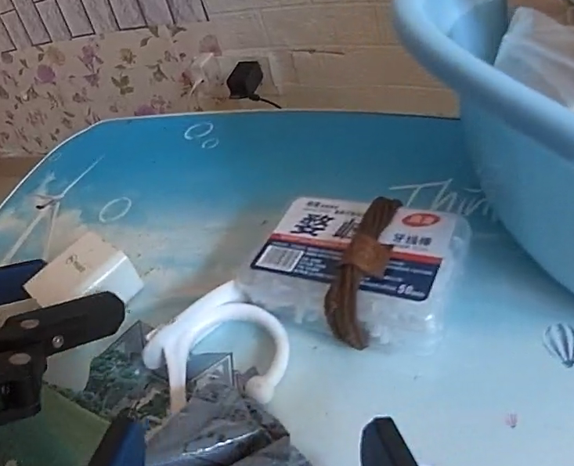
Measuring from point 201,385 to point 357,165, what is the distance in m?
0.141

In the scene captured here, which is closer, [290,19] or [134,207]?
[134,207]

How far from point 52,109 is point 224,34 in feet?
2.055

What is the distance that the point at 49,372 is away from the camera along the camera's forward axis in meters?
0.195

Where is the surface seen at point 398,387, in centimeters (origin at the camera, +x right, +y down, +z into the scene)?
(4.0, 5.3, 16.0)

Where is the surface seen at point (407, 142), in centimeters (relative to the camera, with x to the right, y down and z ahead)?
(6.7, -5.1, 26.1)

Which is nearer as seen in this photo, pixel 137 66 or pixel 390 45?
pixel 390 45

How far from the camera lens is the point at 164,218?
25.6 centimetres

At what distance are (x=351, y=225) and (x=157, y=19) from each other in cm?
82.7

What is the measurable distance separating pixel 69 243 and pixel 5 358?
0.488 feet

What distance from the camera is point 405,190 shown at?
23.3cm

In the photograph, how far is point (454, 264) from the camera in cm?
15.5

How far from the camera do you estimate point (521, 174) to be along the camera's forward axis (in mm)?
145

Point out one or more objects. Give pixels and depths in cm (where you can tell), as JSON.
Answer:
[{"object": "round table", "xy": [572, 438], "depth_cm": 13.1}, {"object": "clear floss-pick box", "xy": [423, 277]}, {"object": "white plastic hook", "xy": [277, 339], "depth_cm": 17.7}, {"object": "crumpled silver wrapper", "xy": [236, 454], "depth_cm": 12.5}]

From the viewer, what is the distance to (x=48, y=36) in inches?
37.95

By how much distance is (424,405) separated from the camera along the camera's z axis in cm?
15.3

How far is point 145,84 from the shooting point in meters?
0.992

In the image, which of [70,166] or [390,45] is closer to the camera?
[70,166]
